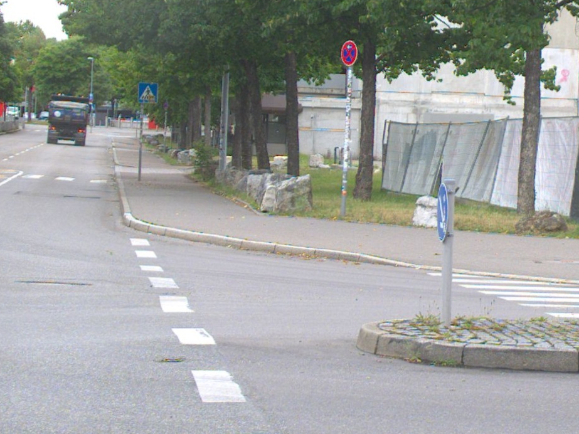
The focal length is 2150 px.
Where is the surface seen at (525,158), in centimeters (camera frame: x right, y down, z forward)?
(477, -116, 4333)

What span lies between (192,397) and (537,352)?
2.77 metres

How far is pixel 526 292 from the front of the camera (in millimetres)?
22776

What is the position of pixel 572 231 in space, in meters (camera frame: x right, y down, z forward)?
(4.25, 0.22, 32.17)

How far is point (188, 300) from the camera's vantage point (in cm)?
1937

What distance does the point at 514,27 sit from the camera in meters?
38.2

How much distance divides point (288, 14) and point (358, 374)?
3612cm

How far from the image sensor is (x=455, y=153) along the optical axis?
5139 cm

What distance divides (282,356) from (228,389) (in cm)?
199

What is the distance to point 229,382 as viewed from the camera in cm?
1324

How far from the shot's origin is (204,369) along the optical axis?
46.3 ft

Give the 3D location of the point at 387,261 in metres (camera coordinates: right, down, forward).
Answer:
(1.24, 0.56, 27.02)

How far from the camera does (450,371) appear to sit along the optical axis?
14176 millimetres

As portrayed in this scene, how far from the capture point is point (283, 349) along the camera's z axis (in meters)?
15.3

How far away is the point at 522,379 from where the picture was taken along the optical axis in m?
13.9

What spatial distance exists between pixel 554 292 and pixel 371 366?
9031mm

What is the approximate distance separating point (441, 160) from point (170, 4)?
780 centimetres
